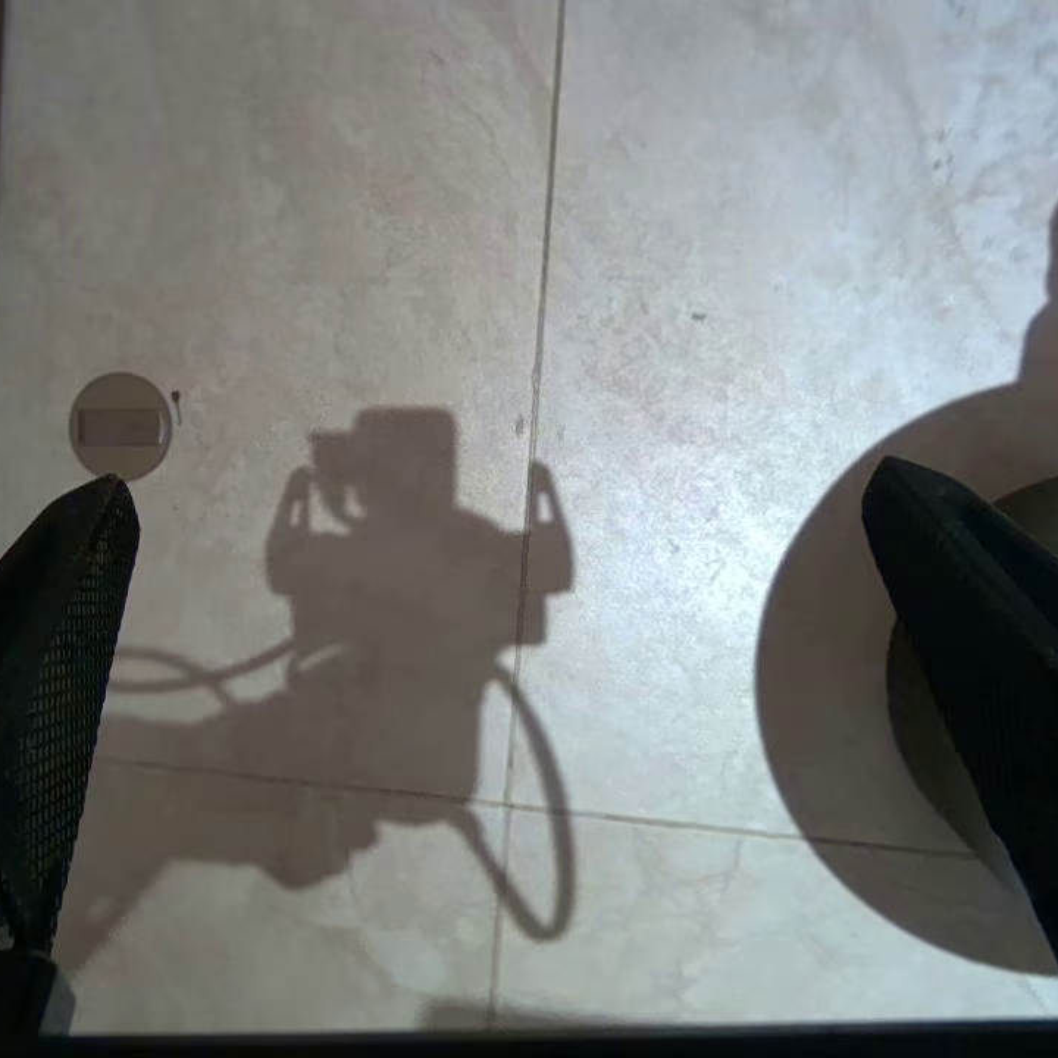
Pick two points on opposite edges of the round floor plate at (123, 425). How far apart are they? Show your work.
Real size ≈ 6.1 cm
Endpoints: (69, 414), (174, 436)
Size in pixels = √((174 - 69)² + (436 - 414)²) = 107 px
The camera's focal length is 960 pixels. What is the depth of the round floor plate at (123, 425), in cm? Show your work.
Depth = focal length · real size / size in pixels = 960 · 6.1 / 107 = 54.7 cm
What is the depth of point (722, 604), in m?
0.470
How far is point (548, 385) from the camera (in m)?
0.479
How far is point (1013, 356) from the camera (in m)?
0.445
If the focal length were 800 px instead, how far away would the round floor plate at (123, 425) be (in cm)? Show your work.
Depth = focal length · real size / size in pixels = 800 · 6.1 / 107 = 45.6 cm
